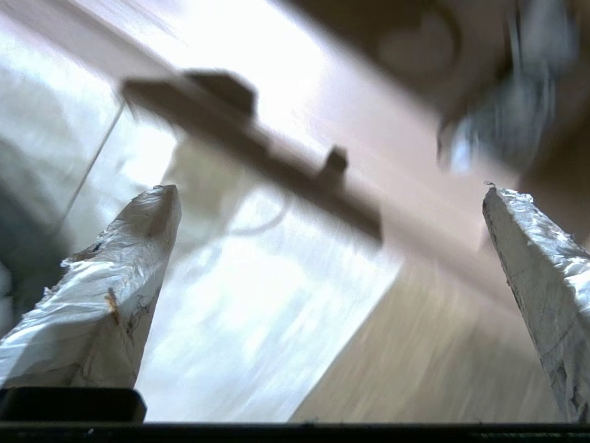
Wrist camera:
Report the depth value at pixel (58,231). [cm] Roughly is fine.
Roughly 62 centimetres.
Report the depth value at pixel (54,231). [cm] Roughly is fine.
Roughly 62 centimetres.
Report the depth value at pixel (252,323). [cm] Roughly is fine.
Roughly 75 centimetres.
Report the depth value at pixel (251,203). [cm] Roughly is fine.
Roughly 66 centimetres.
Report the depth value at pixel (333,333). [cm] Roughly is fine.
Roughly 78 centimetres.
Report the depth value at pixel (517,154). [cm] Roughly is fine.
Roughly 40 centimetres.
